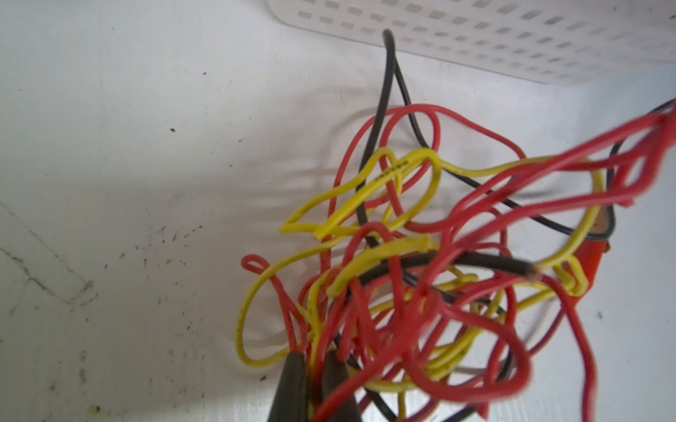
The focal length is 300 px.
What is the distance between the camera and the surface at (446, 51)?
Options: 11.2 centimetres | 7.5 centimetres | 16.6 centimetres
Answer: 16.6 centimetres
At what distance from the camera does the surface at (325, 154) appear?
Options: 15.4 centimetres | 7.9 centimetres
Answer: 15.4 centimetres
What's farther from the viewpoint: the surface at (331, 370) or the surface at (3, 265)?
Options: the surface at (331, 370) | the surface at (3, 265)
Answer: the surface at (3, 265)
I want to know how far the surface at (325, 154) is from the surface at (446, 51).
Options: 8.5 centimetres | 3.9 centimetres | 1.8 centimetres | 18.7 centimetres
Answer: 8.5 centimetres
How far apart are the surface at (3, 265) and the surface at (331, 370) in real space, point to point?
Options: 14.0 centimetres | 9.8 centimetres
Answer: 14.0 centimetres
